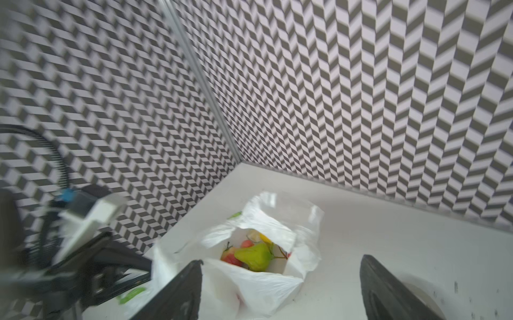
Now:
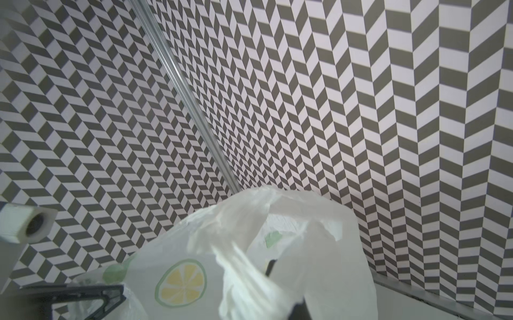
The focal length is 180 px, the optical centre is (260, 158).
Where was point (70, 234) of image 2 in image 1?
[85, 135]
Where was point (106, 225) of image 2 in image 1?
[113, 133]
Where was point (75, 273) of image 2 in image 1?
[92, 167]
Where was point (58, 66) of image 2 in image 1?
out of view
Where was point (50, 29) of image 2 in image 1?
out of view
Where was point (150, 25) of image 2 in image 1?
out of view
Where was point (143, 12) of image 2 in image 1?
out of view
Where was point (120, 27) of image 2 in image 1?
out of view
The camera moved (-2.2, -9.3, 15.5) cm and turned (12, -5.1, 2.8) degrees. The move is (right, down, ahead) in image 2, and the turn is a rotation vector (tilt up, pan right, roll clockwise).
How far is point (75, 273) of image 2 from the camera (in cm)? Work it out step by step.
Match in image 1: (92, 167)
Lens distortion: small, but non-square pixels can throw off triangulation
Estimated depth ≈ 44.3 cm
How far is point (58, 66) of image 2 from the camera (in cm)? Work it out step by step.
Match in image 1: out of view, so can't triangulate
Estimated depth ≈ 40.6 cm
